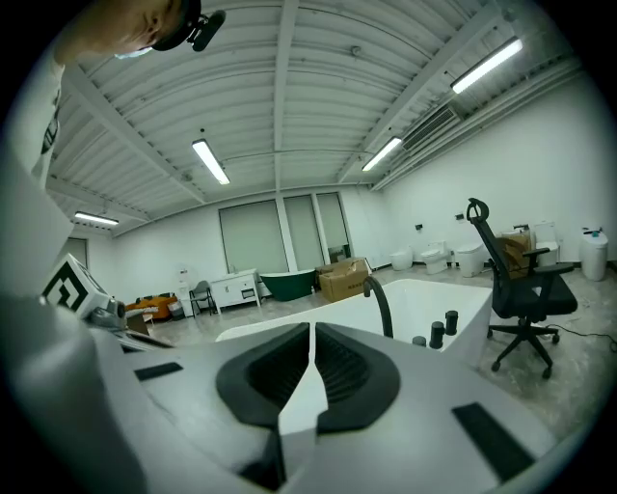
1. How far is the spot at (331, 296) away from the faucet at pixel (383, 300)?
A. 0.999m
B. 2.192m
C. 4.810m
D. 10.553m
B
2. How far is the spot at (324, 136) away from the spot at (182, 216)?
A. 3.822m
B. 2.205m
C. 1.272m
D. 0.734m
A
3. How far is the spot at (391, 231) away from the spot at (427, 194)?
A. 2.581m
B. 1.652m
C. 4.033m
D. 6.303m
B
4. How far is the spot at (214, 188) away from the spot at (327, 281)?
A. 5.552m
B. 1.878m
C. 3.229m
C
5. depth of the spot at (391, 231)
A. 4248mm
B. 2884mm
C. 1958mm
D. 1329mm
A
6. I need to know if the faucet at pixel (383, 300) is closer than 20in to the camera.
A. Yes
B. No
A
